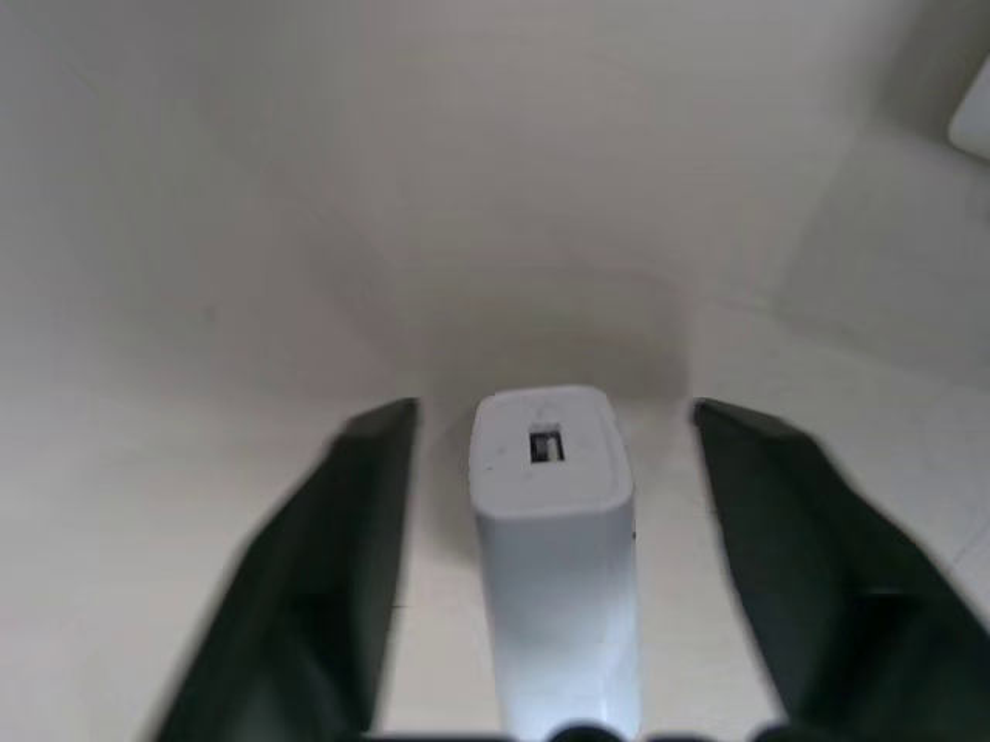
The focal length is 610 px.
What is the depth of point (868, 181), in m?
0.097
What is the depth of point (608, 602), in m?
0.087
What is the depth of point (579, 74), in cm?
9.3
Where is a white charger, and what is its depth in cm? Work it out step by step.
Location: (551, 524)
Edges: (482, 567), (635, 560)
Size in pixels = √((635 − 482)² + (567 − 560)²) = 153 px
Physical size ≈ 2.2 cm
Distance = focal length × physical size / size in pixels = 610 × 2.2 / 153 = 8.8 cm
